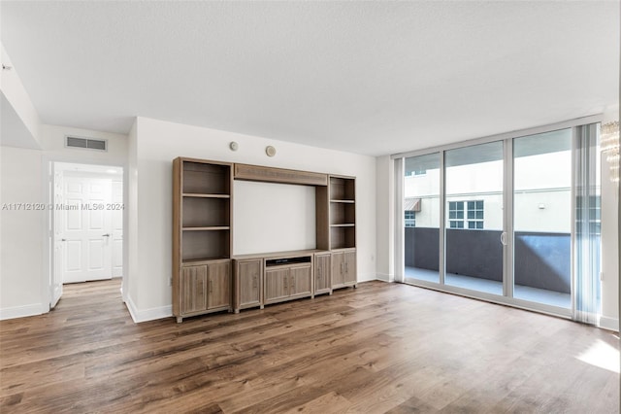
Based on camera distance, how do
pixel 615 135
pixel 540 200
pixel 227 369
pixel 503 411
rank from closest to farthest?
pixel 503 411 → pixel 227 369 → pixel 615 135 → pixel 540 200

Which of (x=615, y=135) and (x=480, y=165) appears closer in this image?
(x=615, y=135)

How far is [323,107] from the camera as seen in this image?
11.6 ft

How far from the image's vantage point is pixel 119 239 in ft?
22.0

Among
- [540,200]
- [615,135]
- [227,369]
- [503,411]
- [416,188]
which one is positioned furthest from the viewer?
[416,188]

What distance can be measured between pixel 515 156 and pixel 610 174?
1.12 m

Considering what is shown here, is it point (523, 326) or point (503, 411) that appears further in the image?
point (523, 326)

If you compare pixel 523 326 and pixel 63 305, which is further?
pixel 63 305

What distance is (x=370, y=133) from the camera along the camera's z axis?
4.64 m

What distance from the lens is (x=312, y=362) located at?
2.75 metres

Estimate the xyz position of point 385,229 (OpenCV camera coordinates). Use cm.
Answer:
(150, 46, 622)

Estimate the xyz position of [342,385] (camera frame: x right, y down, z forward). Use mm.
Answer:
(242, 1365, 2387)

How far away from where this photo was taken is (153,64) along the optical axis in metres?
2.54

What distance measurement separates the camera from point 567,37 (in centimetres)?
211

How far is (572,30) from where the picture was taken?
2.03 meters

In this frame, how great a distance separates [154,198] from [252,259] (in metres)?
1.48

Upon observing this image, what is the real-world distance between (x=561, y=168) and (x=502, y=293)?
6.32ft

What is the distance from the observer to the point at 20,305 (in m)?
4.01

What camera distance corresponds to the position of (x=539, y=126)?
13.8 ft

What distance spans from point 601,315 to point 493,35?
3665 millimetres

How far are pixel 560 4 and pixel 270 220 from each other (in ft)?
13.4

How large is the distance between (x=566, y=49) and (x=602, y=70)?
66cm

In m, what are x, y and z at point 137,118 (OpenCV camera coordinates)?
(-2.12, -1.09, 3.82)
